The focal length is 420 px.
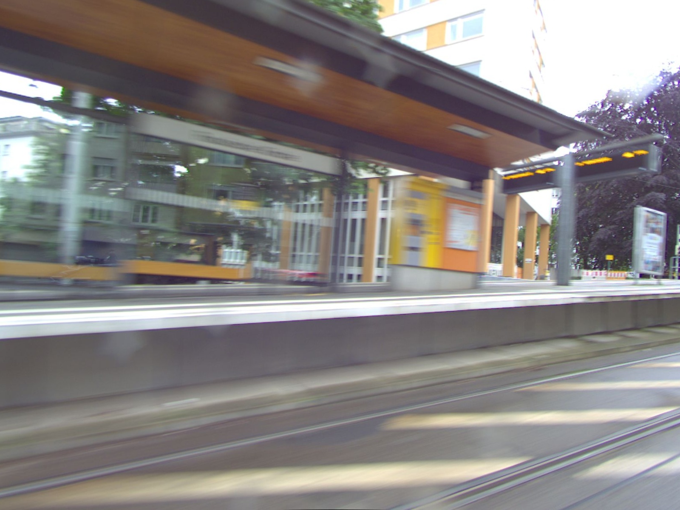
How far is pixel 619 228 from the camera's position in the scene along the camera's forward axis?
36.1 meters

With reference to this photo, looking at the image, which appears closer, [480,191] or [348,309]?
[348,309]

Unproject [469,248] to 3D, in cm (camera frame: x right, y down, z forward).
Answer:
(264, -12, 853)

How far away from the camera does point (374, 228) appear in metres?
25.2

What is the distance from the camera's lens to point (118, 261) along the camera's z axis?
5.37 meters

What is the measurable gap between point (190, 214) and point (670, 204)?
35.9 metres

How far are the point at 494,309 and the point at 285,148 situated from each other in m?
4.30

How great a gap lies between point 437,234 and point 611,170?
16.8 feet

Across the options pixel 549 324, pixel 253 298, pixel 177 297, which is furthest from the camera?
pixel 549 324

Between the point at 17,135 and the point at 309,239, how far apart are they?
34882 millimetres

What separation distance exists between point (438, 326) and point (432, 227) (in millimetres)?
2330

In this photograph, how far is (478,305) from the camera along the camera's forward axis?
6.78 meters

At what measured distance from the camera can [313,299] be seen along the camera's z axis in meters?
4.48

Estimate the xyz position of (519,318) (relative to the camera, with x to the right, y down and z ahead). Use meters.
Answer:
(3.14, 1.08, 7.33)

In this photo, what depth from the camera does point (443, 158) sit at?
27.1 ft

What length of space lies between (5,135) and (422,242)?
51368 mm

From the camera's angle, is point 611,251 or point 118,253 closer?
point 118,253

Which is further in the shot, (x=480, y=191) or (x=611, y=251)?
(x=611, y=251)

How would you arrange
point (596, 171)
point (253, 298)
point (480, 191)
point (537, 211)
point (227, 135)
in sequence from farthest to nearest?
point (537, 211) > point (596, 171) > point (480, 191) > point (227, 135) > point (253, 298)

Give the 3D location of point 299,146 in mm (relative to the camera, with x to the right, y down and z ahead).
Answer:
(-670, -1743, 7002)

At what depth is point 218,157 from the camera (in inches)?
626

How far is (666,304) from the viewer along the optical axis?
1022 centimetres

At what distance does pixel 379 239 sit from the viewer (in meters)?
25.7
